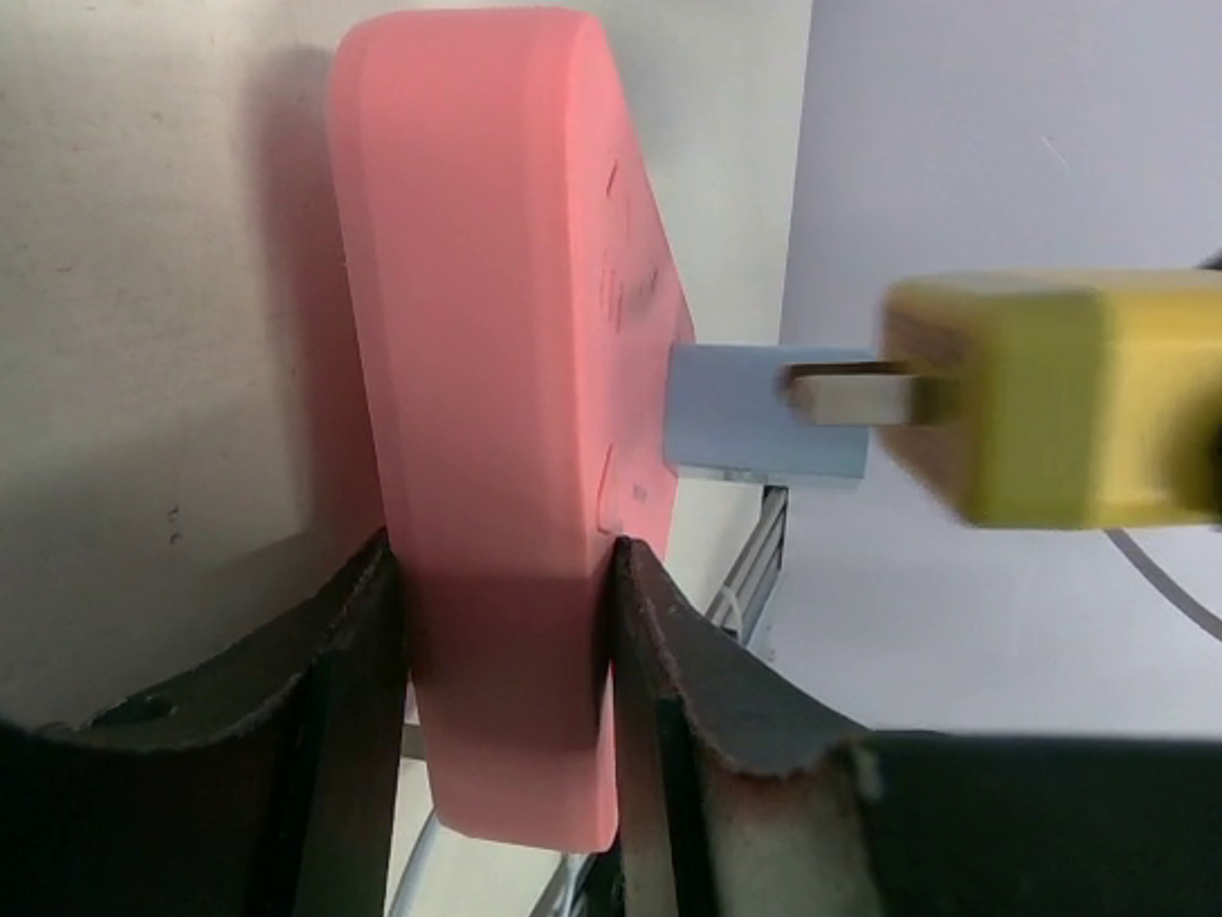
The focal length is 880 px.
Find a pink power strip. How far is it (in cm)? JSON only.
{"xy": [488, 353], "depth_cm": 11.2}
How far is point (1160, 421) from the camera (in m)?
0.09
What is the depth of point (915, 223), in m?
0.56
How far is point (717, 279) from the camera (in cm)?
37.2
